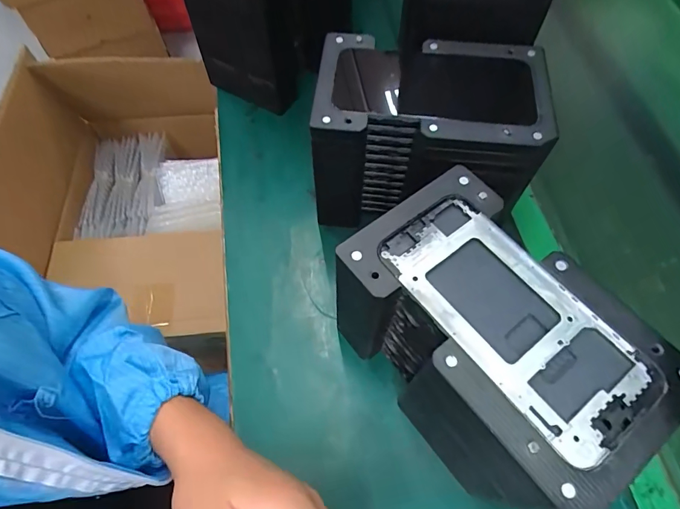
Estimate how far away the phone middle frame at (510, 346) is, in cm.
24.3
